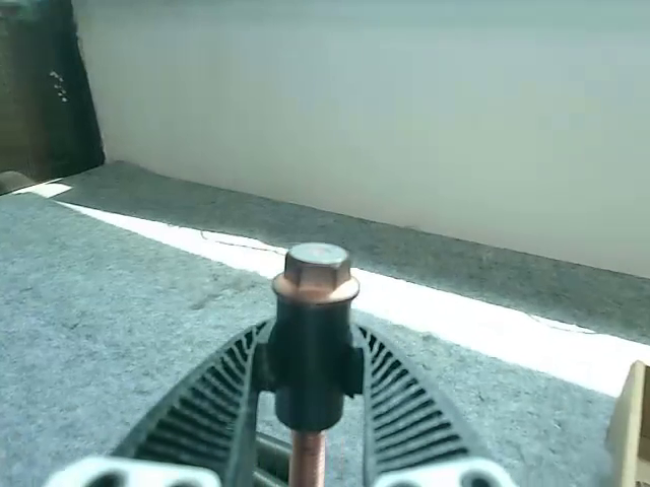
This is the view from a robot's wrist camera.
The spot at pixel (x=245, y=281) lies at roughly 16.7 in from the camera.
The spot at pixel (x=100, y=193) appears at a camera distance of 25.1 in.
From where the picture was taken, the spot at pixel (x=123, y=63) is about 25.8 in away.
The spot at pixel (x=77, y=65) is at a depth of 27.2 in.
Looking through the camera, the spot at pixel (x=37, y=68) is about 25.6 in away.
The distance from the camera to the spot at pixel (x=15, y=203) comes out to 24.1 in.
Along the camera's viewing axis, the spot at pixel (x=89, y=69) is 27.4 in out.
